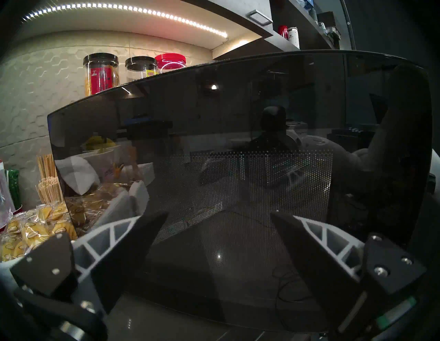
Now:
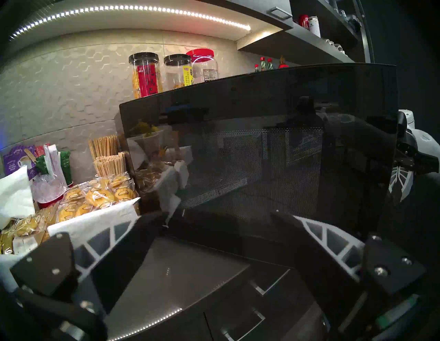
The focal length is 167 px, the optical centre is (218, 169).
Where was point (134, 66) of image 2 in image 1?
[88, 68]
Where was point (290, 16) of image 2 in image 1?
[270, 22]
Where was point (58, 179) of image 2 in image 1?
[6, 203]
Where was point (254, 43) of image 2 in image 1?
[231, 52]
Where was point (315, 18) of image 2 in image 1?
[295, 29]
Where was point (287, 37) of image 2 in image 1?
[266, 45]
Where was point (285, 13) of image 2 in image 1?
[266, 18]
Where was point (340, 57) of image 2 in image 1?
hidden
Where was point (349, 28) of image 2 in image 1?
[327, 41]
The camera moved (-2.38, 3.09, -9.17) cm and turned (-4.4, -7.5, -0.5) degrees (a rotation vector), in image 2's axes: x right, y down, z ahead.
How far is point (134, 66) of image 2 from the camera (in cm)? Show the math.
Same point in image 1: (88, 68)
Lens distortion: too large to triangulate
Estimated depth ≈ 46.9 cm
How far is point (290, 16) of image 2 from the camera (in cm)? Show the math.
Same point in image 1: (270, 22)
Lens distortion: too large to triangulate
Estimated depth ≈ 56.3 cm
